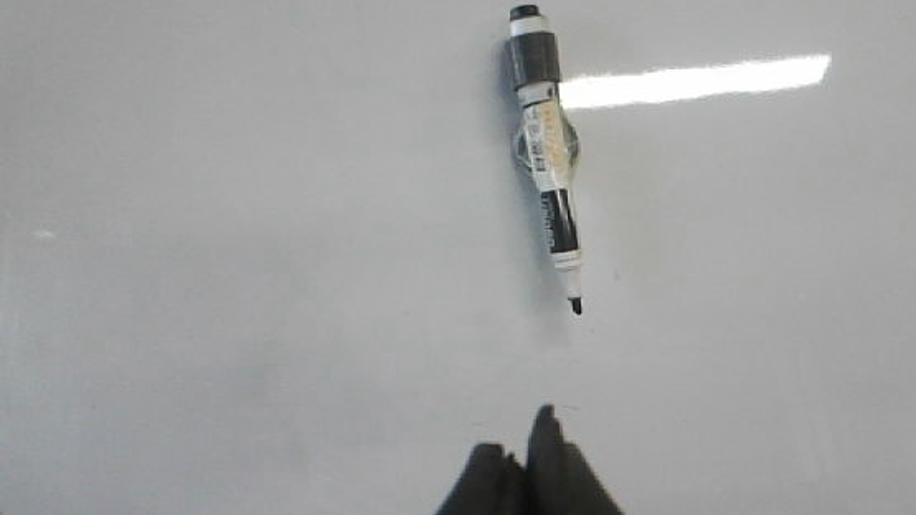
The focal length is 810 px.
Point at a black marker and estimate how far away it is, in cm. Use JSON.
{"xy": [548, 147], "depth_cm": 35.8}
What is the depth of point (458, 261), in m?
0.39
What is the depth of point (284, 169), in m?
0.38
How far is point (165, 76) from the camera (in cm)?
37.0
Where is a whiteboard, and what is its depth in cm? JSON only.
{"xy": [281, 294], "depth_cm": 39.2}
